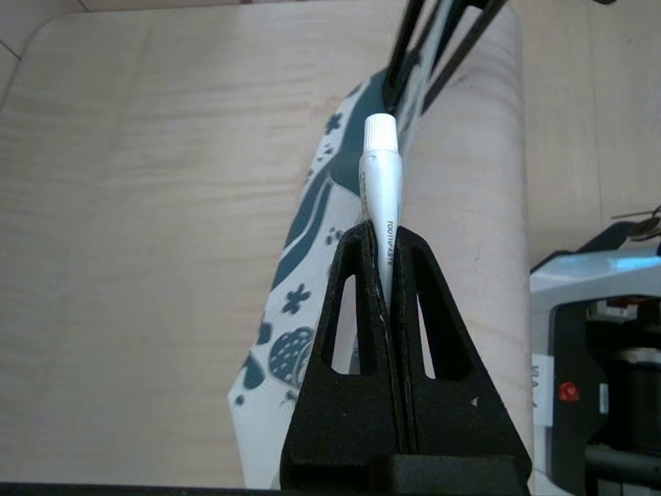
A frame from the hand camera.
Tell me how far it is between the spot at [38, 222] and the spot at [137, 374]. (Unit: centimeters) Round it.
12 cm
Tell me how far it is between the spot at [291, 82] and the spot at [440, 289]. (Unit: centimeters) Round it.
22 cm
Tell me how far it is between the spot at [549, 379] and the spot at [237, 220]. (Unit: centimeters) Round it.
61 cm
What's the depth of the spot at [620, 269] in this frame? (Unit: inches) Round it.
27 in
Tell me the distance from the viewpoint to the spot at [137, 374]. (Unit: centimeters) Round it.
24 cm
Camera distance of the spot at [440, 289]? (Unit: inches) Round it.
4 in
